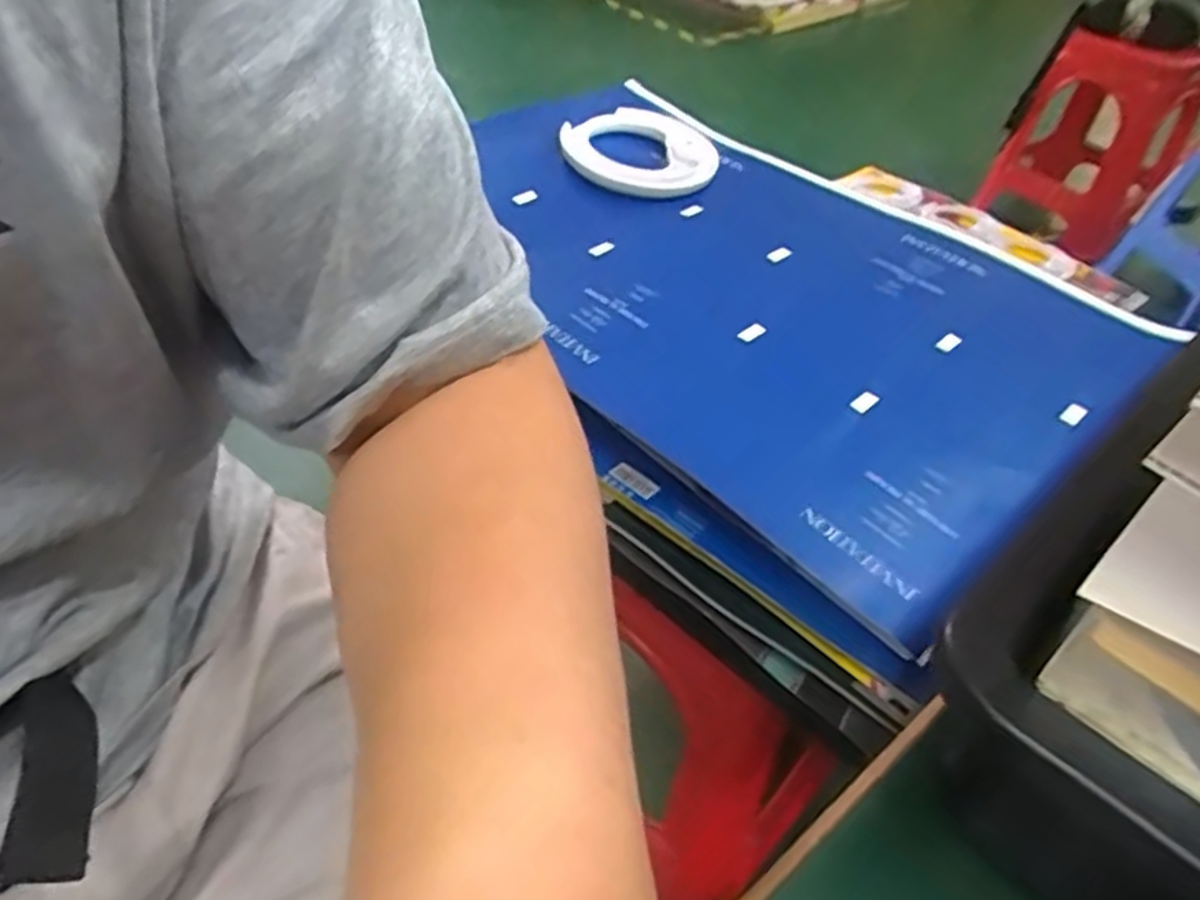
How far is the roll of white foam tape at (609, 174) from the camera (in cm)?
74.1
